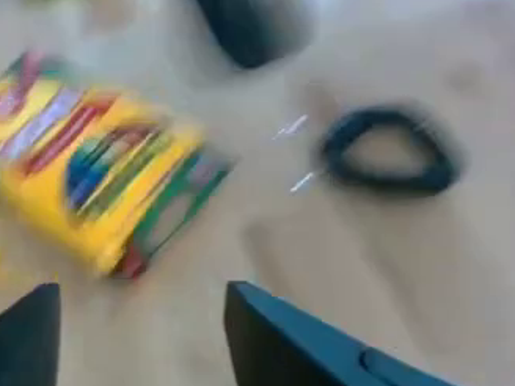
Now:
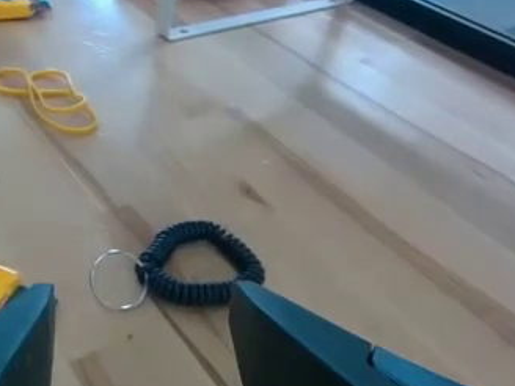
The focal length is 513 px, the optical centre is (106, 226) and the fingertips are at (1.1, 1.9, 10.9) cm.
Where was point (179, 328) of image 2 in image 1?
[352, 213]
